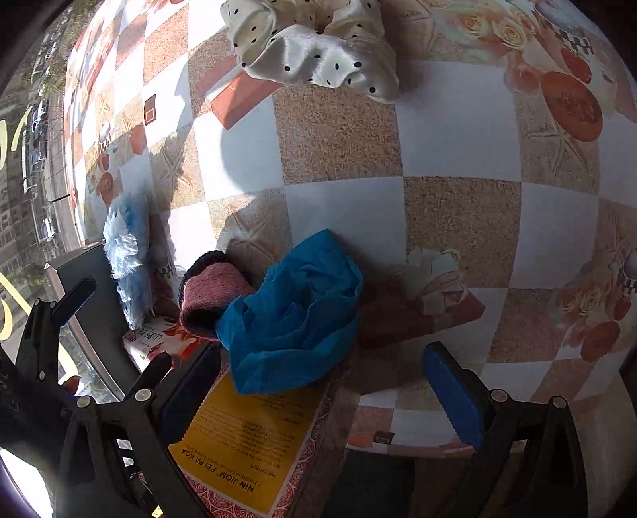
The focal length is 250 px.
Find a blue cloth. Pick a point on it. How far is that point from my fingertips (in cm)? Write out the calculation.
Where the fingertips would meet: pixel (323, 340), depth ~ 12.9 cm
Blue cloth: pixel (284, 335), depth ~ 8.9 cm
Forward = object depth - fingertip depth = 8.9 - 12.9 = -4.0 cm
Right of the fingertips ~ -1.5 cm
Down from the fingertips ~ -1.3 cm
Straight-line distance = sqrt(forward**2 + right**2 + down**2) = sqrt((-4.0)**2 + (-1.5)**2 + (-1.3)**2) = 4.5 cm
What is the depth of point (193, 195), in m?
0.159
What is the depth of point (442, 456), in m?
0.200
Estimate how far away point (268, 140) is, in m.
0.125
